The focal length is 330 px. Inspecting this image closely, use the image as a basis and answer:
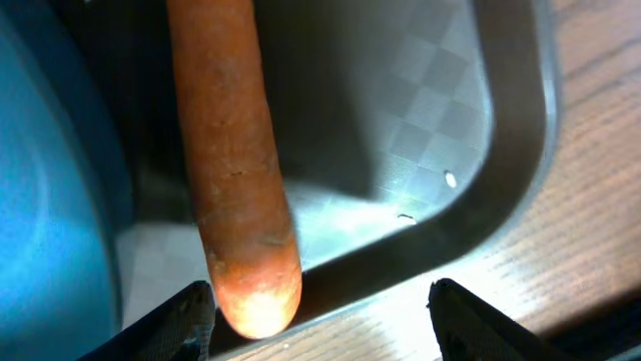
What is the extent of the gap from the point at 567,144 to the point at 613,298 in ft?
0.306

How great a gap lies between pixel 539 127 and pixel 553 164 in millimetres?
34

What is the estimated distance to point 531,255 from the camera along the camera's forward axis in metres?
0.143

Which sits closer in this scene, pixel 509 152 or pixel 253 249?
pixel 253 249

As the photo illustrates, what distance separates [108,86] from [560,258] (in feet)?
0.620

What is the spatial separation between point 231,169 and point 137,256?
66 mm

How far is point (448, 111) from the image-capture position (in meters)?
0.111

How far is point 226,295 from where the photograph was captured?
0.314ft

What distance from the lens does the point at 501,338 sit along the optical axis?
61 millimetres

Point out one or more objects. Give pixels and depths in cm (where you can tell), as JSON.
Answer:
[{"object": "orange carrot", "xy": [232, 150], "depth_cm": 8.3}, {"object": "blue plate", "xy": [46, 201]}]

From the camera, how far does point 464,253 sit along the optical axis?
117 millimetres

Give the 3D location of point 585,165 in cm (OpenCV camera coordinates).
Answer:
(10.5, -0.6, 12.8)

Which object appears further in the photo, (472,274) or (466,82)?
(472,274)

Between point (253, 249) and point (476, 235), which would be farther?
point (476, 235)

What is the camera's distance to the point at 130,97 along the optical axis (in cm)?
9.9

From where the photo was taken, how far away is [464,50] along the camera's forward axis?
10.4 cm

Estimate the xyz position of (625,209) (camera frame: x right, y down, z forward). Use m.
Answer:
(0.130, 0.012, 0.139)

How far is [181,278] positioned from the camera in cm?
12.5
